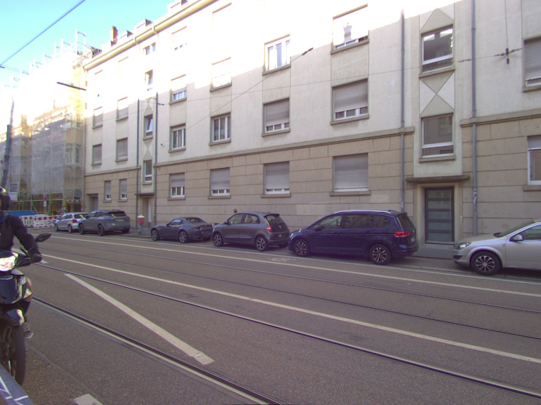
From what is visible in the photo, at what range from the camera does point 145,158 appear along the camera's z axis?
2508 cm

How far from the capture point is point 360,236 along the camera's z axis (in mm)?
10704

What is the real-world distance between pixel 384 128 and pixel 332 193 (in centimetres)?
355

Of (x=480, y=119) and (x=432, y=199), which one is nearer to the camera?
(x=480, y=119)

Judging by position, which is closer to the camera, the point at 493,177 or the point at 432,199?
the point at 493,177

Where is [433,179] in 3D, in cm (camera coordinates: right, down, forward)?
(614, -84, 1289)

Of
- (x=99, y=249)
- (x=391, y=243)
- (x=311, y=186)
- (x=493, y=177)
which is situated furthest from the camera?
(x=311, y=186)

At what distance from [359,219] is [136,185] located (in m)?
19.4

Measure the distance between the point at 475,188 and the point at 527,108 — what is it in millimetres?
2974

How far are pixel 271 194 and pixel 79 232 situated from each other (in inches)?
554

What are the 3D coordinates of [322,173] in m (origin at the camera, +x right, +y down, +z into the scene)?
(2.44, -1.34, 16.07)

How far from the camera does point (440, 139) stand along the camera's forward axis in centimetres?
1637

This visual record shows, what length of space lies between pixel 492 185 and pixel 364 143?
5029 mm

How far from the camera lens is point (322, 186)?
16.0 metres

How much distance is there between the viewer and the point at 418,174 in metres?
13.5

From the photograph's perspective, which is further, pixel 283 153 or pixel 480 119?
pixel 283 153

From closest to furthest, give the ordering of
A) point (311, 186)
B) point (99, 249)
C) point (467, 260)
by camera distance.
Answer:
point (467, 260) → point (99, 249) → point (311, 186)

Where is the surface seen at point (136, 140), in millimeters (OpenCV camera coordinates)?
(-10388, -4693, 25809)

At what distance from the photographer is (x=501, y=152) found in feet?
39.1

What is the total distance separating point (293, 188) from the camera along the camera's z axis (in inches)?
669

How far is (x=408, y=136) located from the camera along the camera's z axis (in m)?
13.8

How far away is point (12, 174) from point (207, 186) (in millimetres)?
30290

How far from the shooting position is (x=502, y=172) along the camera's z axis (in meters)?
11.9
